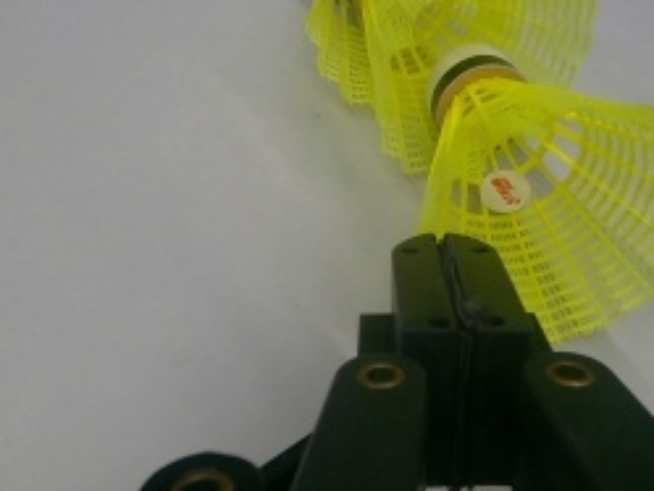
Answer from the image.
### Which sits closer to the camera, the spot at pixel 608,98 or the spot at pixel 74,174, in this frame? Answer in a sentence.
The spot at pixel 74,174 is closer.

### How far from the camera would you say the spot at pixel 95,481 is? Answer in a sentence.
I'd estimate 11.5 cm.

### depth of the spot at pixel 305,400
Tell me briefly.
Depth: 12.5 cm.

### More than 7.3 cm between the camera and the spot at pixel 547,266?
yep

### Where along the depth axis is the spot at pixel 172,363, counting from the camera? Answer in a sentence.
It's 12.8 cm away.

